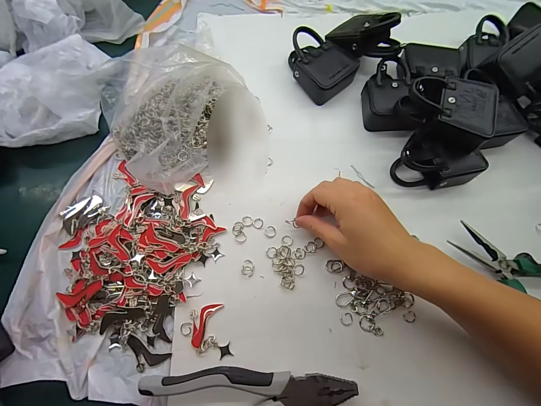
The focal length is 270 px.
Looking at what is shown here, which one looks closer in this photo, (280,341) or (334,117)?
(280,341)

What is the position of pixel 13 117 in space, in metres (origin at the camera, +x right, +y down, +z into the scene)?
(-0.311, -0.103, 0.326)

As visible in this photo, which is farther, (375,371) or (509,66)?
(509,66)

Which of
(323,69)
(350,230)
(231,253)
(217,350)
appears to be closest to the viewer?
(350,230)

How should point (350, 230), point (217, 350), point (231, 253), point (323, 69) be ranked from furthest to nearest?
point (323, 69)
point (231, 253)
point (217, 350)
point (350, 230)

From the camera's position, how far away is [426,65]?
36.7 cm

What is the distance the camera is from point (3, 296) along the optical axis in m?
0.284

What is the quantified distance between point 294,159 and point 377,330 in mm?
217

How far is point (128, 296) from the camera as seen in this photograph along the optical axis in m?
0.280

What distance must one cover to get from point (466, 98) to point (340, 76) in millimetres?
149

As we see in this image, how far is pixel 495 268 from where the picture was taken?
0.291 meters

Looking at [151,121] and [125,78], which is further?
[125,78]

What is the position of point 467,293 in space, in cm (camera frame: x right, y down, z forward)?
(16.1, 7.4, 22.0)

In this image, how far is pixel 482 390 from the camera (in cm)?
25.4

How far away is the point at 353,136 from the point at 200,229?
0.773 ft

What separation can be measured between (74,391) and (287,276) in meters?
0.226

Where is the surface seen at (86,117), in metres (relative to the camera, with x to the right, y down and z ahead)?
(-0.227, -0.106, 0.334)

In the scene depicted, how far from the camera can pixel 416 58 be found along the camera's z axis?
14.76 inches

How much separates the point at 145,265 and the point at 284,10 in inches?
17.67

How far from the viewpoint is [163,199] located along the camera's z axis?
32.7 cm

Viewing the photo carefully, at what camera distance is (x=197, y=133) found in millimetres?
330

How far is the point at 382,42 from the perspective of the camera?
38.4 centimetres

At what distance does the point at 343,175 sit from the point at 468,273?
16.6 centimetres
